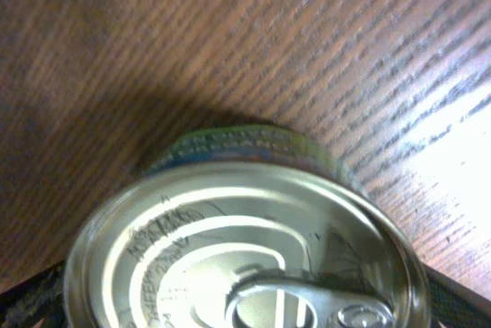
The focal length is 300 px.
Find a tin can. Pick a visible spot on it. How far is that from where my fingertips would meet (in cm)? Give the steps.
Where the fingertips would meet: at (240, 271), depth ≈ 9.5 cm
Tin can: at (240, 241), depth ≈ 5.8 cm
Forward = object depth - fingertip depth = 5.8 - 9.5 = -3.7 cm
Right of the fingertips ≈ 0.0 cm
Down from the fingertips ≈ -1.9 cm
Distance = sqrt(forward^2 + right^2 + down^2) = sqrt((-3.7)^2 + 0.0^2 + (-1.9)^2) = 4.2 cm
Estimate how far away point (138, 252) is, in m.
0.060
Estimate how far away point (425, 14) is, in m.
0.069
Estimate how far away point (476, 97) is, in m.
0.075
